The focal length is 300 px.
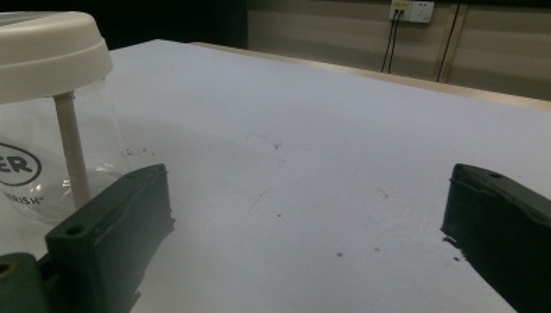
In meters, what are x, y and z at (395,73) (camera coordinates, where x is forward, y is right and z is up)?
(1.461, 0.584, 0.404)

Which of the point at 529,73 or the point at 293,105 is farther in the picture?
the point at 529,73

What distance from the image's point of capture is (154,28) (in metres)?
1.00

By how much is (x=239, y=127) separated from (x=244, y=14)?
1.27 m

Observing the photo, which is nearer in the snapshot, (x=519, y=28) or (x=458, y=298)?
(x=458, y=298)

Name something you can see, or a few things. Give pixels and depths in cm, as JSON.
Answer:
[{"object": "jar", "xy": [43, 108], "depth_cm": 15.0}]

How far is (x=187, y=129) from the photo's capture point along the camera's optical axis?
0.30 m

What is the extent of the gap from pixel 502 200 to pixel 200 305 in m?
0.13

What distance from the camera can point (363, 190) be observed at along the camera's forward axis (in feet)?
0.71

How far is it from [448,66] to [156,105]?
1.39 meters

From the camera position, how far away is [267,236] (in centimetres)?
18.3

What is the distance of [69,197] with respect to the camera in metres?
0.18

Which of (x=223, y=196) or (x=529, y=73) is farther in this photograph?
(x=529, y=73)

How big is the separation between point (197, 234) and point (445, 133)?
0.24 metres

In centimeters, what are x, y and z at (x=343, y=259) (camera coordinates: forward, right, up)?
(16.8, 3.8, -5.7)

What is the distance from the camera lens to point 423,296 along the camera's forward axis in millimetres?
148

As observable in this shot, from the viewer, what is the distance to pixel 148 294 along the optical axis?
0.15 metres

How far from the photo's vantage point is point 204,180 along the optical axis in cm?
23.0
